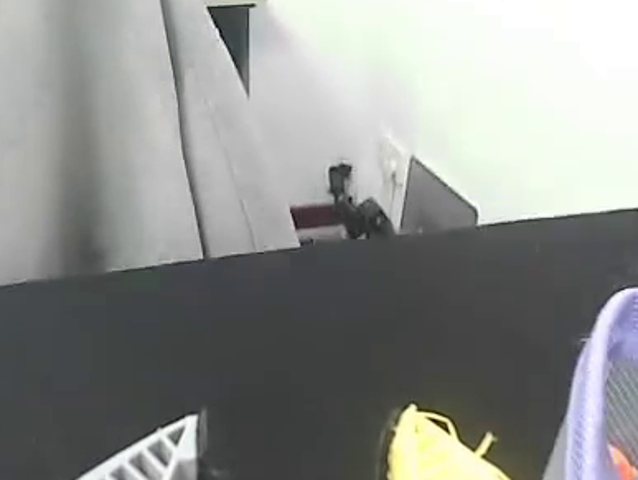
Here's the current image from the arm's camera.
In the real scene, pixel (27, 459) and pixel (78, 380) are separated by 6cm, point to point.
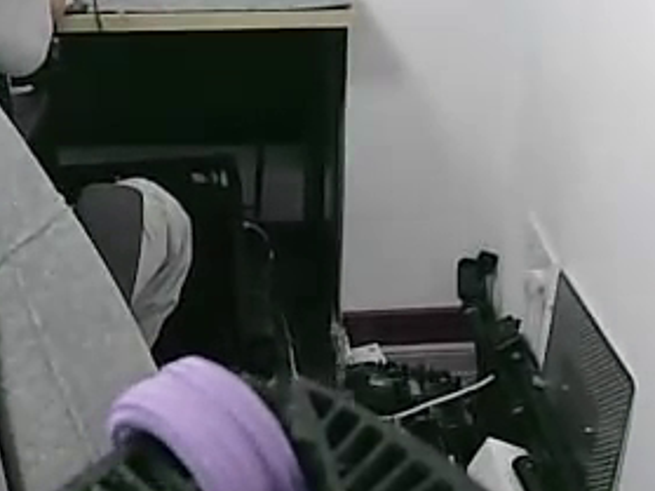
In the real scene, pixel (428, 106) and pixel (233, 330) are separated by 53cm, point to point.
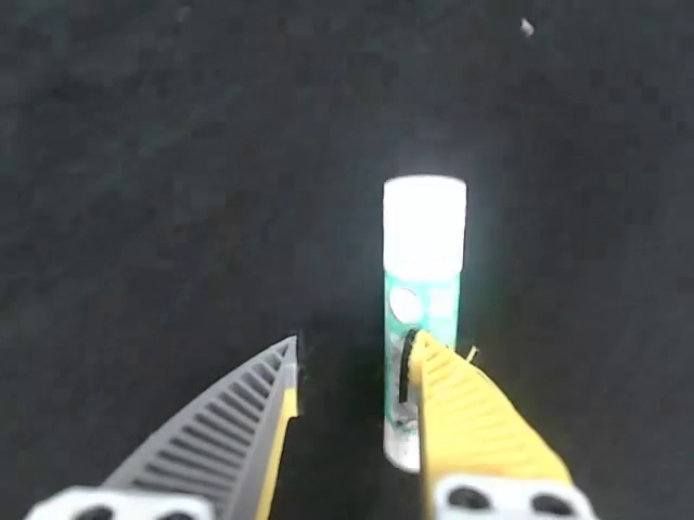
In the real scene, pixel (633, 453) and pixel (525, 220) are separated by 13cm, point to point.
